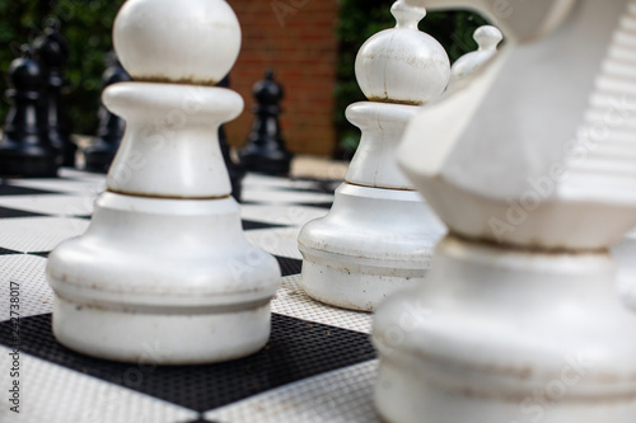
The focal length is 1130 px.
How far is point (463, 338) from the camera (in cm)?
109.1
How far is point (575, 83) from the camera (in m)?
1.101
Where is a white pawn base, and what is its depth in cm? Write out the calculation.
Pixel: (162, 283)
Opposite edges: (50, 281), (276, 286)
Apparent size = √((276 − 50)² + (286 − 281)²) = 226 px
Actual size ≈ 25.4 cm
Depth = focal length × actual size ÷ apparent size = 1130 × 25.4 ÷ 226 = 127.0 cm
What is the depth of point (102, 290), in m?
1.245
